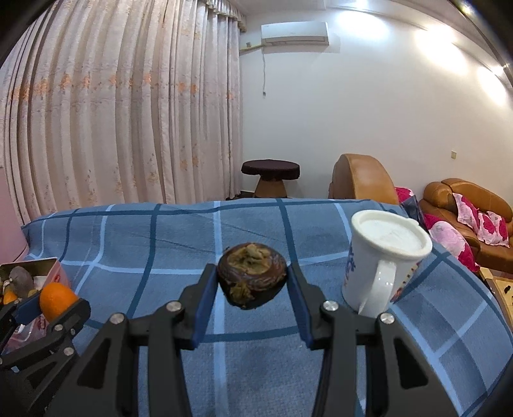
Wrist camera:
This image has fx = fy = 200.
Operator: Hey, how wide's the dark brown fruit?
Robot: 4.1 centimetres.
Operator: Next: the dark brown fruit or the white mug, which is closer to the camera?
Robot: The dark brown fruit.
